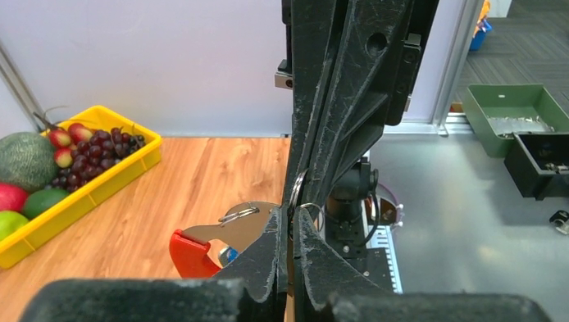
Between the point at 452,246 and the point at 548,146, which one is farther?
the point at 548,146

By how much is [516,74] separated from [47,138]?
10.119 feet

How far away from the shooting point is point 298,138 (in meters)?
0.152

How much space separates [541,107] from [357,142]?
0.902m

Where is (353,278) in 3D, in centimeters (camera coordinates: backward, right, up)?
(-7.7, 1.5, -2.6)

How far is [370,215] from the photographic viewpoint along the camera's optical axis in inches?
26.02

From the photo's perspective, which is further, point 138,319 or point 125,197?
point 125,197

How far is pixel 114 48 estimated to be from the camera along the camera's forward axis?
2.643 ft

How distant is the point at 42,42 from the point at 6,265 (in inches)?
19.27

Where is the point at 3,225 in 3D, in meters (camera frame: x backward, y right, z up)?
(-0.598, -0.472, -0.109)

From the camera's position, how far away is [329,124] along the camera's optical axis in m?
0.148

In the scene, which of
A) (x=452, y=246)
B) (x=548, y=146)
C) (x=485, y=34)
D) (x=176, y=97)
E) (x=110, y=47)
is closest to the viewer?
(x=452, y=246)

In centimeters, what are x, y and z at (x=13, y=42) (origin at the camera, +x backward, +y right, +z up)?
(-80.6, -60.3, 26.5)

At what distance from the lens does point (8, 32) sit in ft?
2.597

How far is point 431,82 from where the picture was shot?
0.809 metres

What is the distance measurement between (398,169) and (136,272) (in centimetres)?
54.9

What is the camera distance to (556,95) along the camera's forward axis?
97.31 inches

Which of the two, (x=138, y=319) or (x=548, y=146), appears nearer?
(x=138, y=319)

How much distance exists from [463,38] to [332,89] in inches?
27.95

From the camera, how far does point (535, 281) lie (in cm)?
55.0

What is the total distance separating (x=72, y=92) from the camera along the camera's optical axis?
0.885 m

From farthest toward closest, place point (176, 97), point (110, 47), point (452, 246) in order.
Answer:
point (176, 97) > point (110, 47) > point (452, 246)

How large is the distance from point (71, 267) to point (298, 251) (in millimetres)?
650
